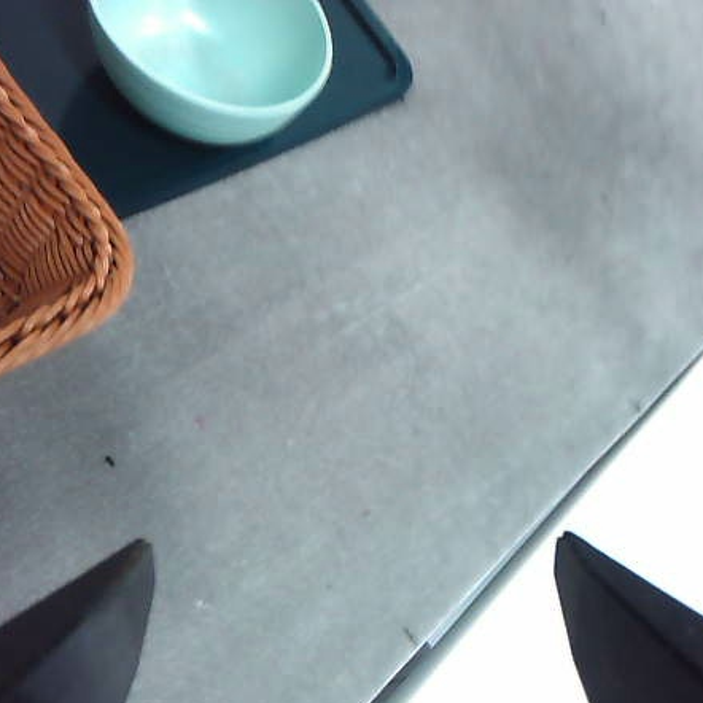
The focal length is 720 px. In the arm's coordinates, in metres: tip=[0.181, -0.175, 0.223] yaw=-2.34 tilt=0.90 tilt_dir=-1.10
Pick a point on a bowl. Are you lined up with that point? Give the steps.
Bowl: at (220, 72)
Where the gripper would land, going straight down: (170, 670)
Gap right in the image ≈ -0.011 m (as if seen from straight overhead; perspective puts the point's pixel right of the landing spot)
Gap up in the image ≈ 0.312 m
Image right, in the arm's axes = (cos(yaw), sin(yaw)) = (cos(-2.34), sin(-2.34)) = (-0.696, -0.718)
Image up, in the arm's axes = (-sin(yaw), cos(yaw)) = (0.718, -0.696)
Move = gap right · image right + gap up · image up = -0.011 · (-0.696, -0.718) + 0.312 · (0.718, -0.696) = (0.232, -0.209) m
New position = tip + move = (0.181, -0.175) + (0.232, -0.209) = (0.413, -0.384) m
Length of the move = √(0.232² + (-0.209)²) = 0.312 m
Lined up (within 0.02 m)? 0.312 ≥ 0.02, so no
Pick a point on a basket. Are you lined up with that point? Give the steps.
Basket: at (11, 258)
Where the gripper would land, going straight down: (170, 670)
Gap right in the image ≈ -0.088 m
Gap up in the image ≈ 0.156 m
Image right, in the arm's axes = (cos(yaw), sin(yaw)) = (cos(-2.34), sin(-2.34)) = (-0.696, -0.718)
Image up, in the arm's axes = (-sin(yaw), cos(yaw)) = (0.718, -0.696)
Move = gap right · image right + gap up · image up = -0.088 · (-0.696, -0.718) + 0.156 · (0.718, -0.696) = (0.173, -0.045) m
New position = tip + move = (0.181, -0.175) + (0.173, -0.045) = (0.354, -0.220) m
Length of the move = √(0.173² + (-0.045)²) = 0.179 m
Lined up (within 0.02 m)? 0.179 ≥ 0.02, so no
